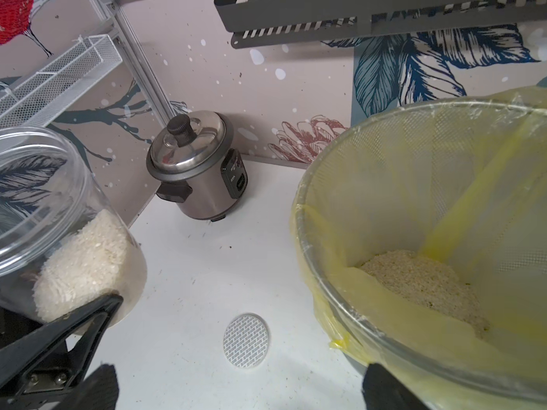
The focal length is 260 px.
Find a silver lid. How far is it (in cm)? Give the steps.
Position in the image: (173, 158)
Edges: (153, 163), (223, 121)
Size in pixels = √((223 - 153)² + (163 - 121)²) = 82 px
Actual size ≈ 16.7 cm
Depth = focal length × actual size / size in pixels = 260 × 16.7 / 82 = 53.0 cm
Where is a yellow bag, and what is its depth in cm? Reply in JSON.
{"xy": [475, 182], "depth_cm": 30.4}
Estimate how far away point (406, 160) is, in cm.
32.5
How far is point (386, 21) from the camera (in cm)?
29.3
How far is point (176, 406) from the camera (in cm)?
45.6
